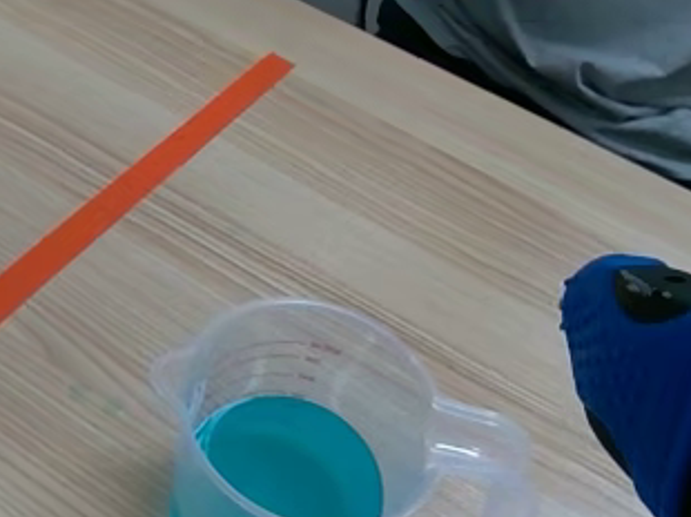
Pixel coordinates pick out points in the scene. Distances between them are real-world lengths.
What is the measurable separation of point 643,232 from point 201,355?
1.020ft

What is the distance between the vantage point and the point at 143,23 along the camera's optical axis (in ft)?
1.80

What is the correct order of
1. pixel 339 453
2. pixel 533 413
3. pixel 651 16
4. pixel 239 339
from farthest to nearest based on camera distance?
pixel 651 16, pixel 533 413, pixel 339 453, pixel 239 339

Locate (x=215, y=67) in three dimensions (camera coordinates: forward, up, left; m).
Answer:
(0.534, 0.117, 0.080)

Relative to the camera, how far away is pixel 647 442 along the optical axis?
0.10m

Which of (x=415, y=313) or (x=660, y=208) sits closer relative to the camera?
(x=415, y=313)

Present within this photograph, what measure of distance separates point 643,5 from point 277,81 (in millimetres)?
367

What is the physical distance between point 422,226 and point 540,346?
91mm

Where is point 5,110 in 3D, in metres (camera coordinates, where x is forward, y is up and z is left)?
(0.477, 0.083, 0.190)

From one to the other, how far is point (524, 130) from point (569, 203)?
63 mm

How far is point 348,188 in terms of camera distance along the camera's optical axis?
1.598 ft

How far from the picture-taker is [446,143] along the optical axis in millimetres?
528

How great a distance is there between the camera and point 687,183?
0.82 metres

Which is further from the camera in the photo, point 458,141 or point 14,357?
point 458,141

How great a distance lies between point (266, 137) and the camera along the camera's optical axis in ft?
1.64

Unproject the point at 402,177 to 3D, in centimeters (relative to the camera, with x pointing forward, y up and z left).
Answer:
(50.1, 4.6, -3.2)

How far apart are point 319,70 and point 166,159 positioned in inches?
5.09

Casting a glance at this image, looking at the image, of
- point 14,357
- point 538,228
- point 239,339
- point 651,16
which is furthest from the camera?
point 651,16

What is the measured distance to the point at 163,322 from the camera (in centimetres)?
40.5

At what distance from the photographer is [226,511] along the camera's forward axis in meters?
0.28

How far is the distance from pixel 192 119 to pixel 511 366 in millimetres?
226

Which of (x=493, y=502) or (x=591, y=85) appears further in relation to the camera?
(x=591, y=85)

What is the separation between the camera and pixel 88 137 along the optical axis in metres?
0.47
